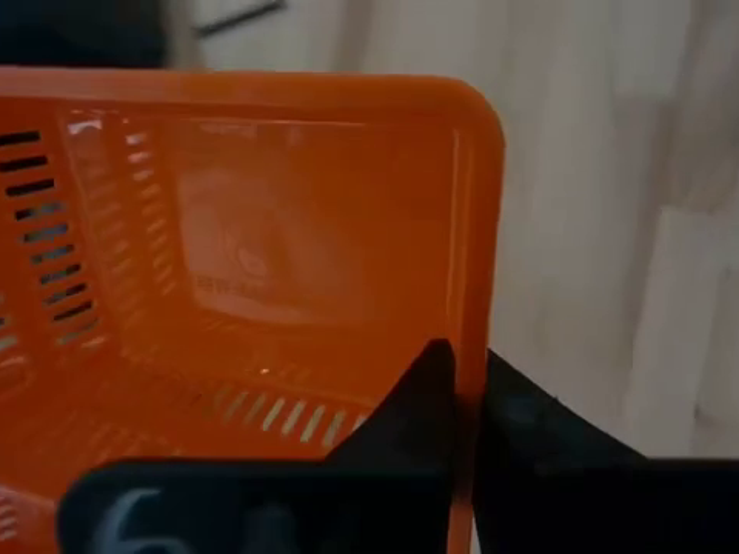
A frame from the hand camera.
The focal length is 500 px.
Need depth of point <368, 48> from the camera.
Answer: 42.4 centimeters
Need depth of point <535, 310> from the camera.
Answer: 36.9 centimeters
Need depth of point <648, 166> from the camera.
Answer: 34.7 centimeters
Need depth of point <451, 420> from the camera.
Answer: 7.0 centimeters
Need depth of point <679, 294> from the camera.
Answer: 33.7 centimeters
